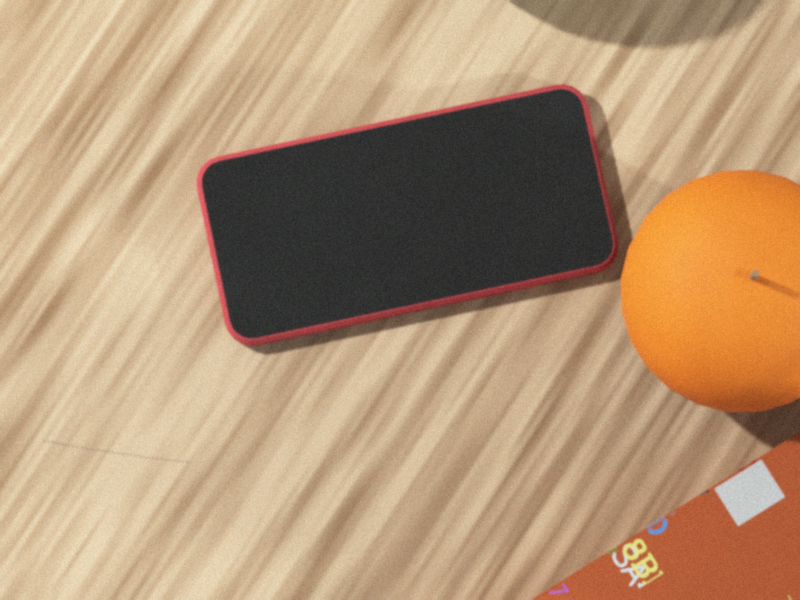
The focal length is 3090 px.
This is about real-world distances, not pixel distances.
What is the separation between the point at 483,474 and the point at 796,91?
17.7 centimetres

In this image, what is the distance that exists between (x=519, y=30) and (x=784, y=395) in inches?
6.70

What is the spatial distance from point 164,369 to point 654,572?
0.188 meters

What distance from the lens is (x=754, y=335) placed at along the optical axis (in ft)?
3.358

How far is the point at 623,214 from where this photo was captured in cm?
110.3

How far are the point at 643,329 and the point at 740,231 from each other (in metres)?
0.048

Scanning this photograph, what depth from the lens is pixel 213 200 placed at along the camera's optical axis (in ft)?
3.602

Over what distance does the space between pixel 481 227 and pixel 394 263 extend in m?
0.033

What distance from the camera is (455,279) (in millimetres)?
1093

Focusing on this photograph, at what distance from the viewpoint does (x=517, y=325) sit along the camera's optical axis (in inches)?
43.27

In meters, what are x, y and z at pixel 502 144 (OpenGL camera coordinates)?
(0.036, 0.055, -1.099)

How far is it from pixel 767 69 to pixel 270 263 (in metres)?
0.191

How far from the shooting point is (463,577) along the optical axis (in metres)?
1.089

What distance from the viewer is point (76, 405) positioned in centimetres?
109.8

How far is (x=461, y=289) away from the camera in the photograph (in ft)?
3.585

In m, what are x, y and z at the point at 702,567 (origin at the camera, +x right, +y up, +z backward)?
(0.104, -0.092, -1.062)

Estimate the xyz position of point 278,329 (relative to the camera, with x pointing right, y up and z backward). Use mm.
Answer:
(-43, -10, -1092)

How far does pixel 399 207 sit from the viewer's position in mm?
1096
